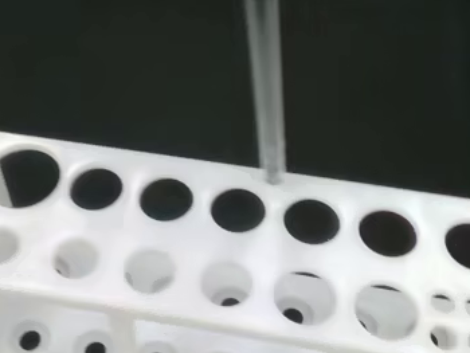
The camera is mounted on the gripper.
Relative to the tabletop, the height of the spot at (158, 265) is eighty-three millimetres.
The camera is three hundred sixty-two millimetres above the tabletop.
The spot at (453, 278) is ninety-two millimetres above the tabletop.
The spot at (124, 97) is zero millimetres above the tabletop.
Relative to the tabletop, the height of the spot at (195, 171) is ninety millimetres.
